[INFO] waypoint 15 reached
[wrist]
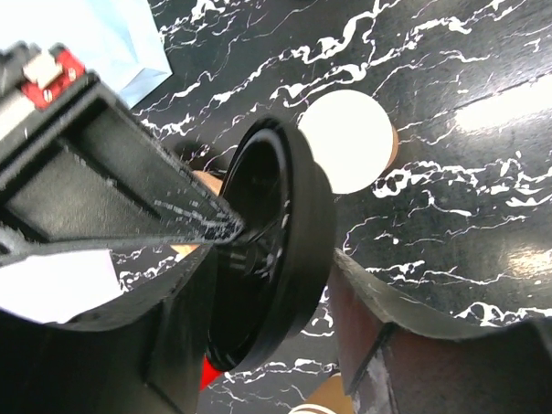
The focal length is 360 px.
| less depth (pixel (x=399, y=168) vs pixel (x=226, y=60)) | Pixel (x=399, y=168) |
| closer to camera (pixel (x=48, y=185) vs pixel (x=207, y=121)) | Pixel (x=48, y=185) |
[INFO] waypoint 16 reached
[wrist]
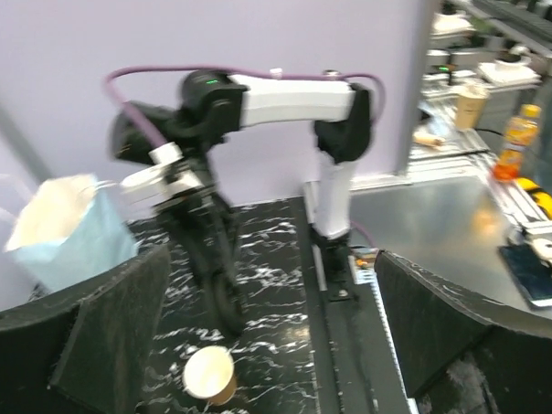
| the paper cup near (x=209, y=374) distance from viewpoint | 24.7 inches |
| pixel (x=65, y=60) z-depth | 31.5 inches |
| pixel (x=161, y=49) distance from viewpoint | 31.4 inches |
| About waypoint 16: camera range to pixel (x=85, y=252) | 28.0 inches |
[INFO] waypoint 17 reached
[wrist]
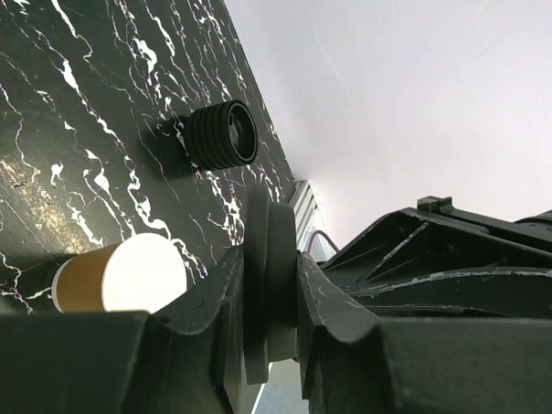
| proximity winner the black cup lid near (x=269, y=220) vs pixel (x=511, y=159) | The black cup lid near (x=269, y=220) |
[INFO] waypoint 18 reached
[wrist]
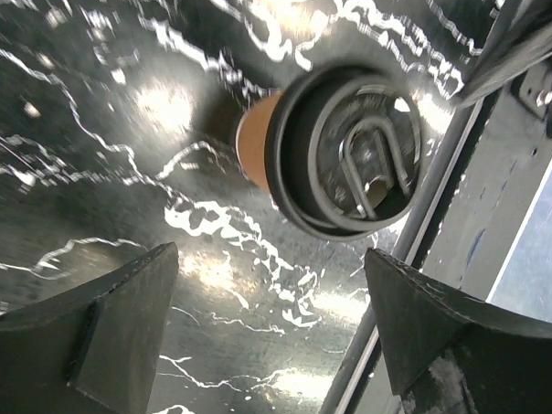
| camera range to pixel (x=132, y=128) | 8.4 inches |
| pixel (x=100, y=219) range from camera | 8.6 inches |
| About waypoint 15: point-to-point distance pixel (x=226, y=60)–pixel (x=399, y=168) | 10.5 inches |
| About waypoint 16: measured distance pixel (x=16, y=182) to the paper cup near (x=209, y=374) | 28.7 inches |
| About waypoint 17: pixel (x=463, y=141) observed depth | 28.0 inches |
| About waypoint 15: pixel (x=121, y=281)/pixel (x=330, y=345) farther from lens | Pixel (x=121, y=281) |
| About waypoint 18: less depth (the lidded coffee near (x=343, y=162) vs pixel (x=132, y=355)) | Pixel (x=132, y=355) |
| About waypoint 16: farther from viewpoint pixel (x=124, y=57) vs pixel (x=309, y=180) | Pixel (x=309, y=180) |
